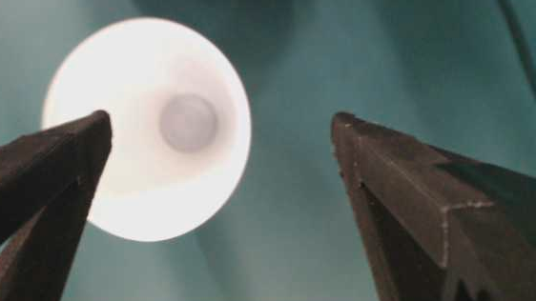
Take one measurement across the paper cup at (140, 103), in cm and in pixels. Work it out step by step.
True size ~ 8.1 cm
Edge pixels: (103, 29), (201, 223)
Apparent size = sqrt((201 - 103)**2 + (223 - 29)**2) = 217 px
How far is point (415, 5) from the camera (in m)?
0.274
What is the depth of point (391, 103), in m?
0.277
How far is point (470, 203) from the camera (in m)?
0.070
